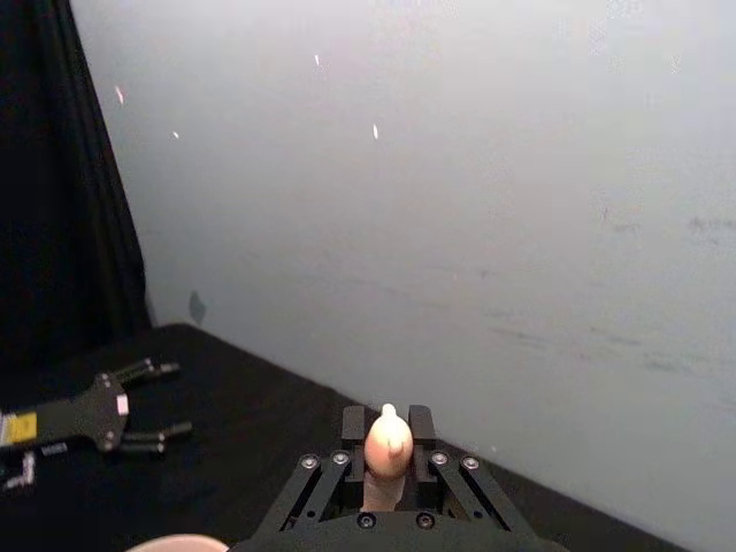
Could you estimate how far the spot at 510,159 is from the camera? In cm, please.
40.7 cm

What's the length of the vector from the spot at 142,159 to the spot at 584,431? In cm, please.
86.3 cm

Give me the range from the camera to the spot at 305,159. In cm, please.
57.9 cm

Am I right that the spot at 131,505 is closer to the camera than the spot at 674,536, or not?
nope

